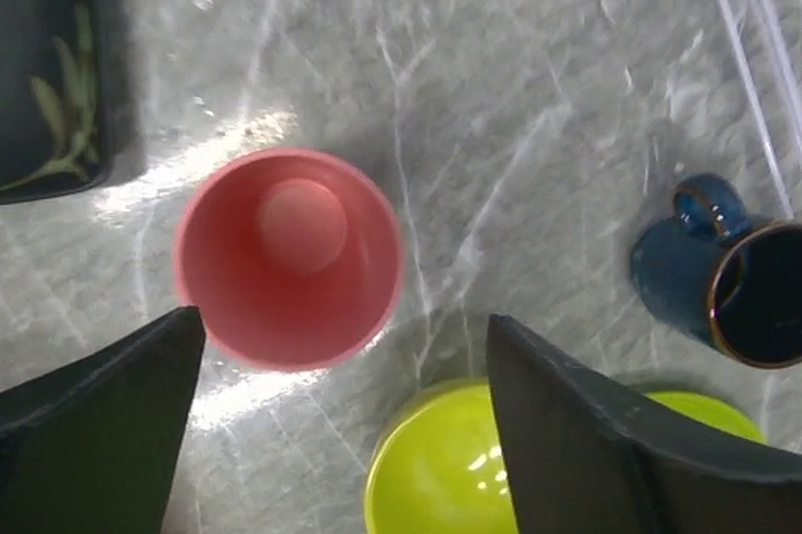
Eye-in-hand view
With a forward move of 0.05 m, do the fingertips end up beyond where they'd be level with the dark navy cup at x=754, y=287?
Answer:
No.
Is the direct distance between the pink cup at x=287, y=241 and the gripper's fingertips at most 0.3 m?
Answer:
Yes.
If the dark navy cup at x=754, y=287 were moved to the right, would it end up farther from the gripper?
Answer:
Yes.
